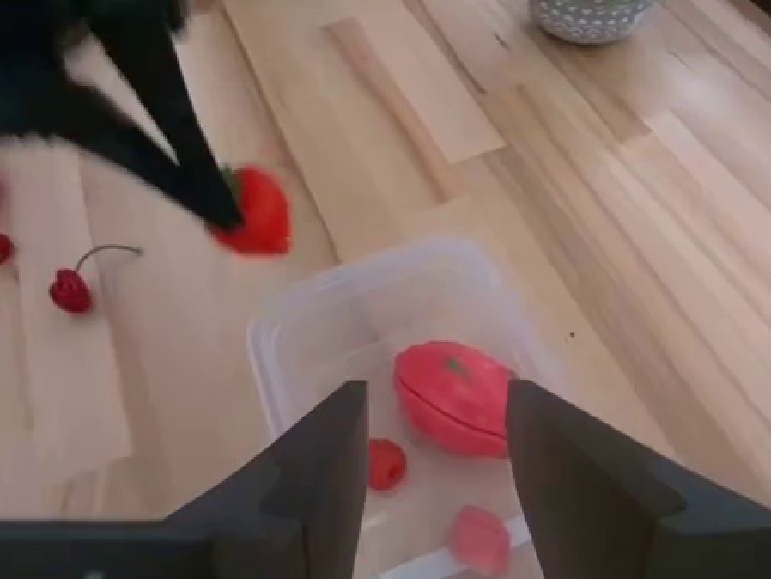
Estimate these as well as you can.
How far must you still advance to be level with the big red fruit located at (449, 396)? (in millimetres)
118 mm
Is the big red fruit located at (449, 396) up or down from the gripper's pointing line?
Down
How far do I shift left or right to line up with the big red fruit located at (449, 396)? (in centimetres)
Right by 1.4 cm
